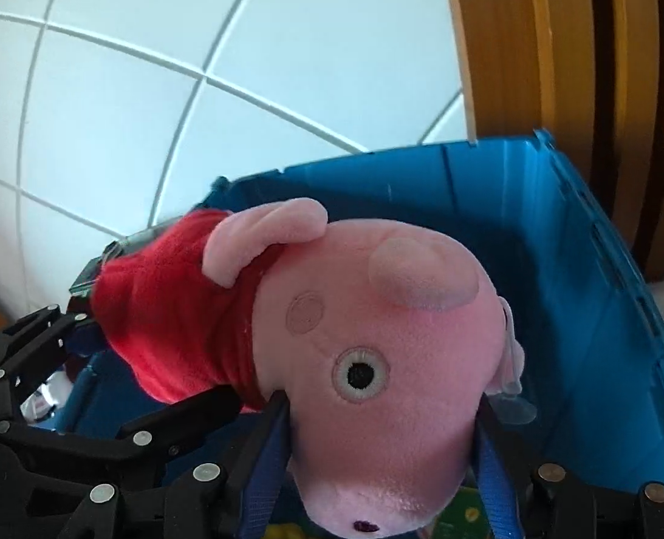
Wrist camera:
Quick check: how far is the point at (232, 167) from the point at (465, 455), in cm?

69.6cm

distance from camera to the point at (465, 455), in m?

0.098m

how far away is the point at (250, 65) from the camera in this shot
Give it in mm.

582mm

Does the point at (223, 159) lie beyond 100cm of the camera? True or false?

False

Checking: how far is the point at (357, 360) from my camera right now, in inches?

4.2in

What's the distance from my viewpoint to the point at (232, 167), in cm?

70.0cm

